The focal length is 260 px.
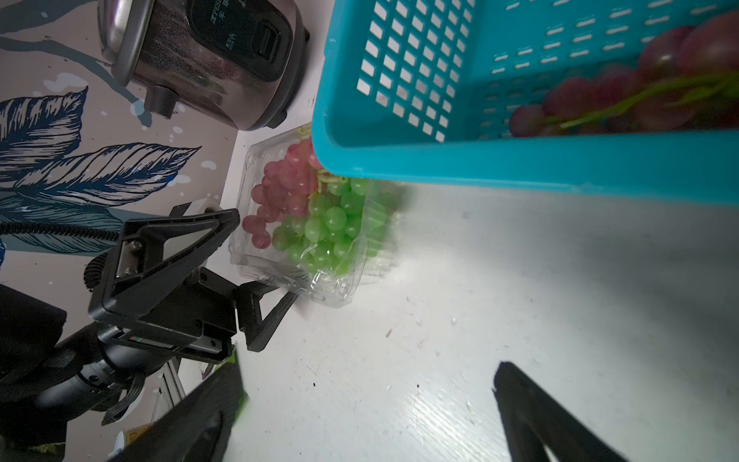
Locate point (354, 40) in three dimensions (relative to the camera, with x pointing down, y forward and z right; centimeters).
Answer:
(-9.5, 14.0, -0.7)

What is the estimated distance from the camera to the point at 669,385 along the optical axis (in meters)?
0.11

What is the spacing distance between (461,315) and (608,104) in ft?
0.43

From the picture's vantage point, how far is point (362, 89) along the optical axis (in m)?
0.15

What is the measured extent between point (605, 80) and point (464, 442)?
0.20 meters

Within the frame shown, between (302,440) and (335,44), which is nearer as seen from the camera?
(335,44)

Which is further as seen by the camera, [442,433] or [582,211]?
[442,433]

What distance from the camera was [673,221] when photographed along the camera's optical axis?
0.396 ft

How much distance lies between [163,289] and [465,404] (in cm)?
20.1

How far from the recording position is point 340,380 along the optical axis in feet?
0.78

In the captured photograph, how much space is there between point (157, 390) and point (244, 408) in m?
0.38

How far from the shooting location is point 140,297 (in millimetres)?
152

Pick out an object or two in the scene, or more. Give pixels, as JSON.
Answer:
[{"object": "filled container", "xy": [332, 298]}]

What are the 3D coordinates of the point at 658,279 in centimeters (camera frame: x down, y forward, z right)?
(2.2, 12.1, 13.7)

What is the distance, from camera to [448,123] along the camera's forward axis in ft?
0.61

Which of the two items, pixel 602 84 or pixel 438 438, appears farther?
pixel 438 438

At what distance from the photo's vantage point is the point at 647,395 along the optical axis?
4.65 inches

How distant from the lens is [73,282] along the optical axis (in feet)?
1.42
